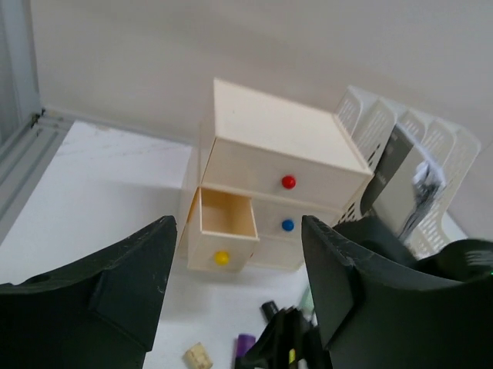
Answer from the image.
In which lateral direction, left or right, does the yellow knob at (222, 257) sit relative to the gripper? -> left
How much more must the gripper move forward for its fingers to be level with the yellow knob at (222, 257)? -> 0.087 meters
